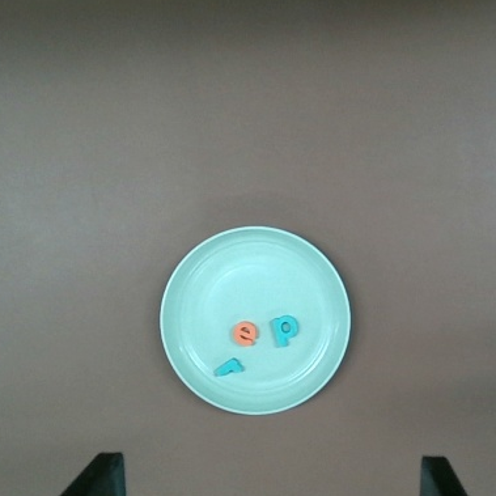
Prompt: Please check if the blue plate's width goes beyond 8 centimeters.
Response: yes

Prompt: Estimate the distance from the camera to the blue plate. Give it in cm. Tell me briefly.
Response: 54.8 centimeters or so.

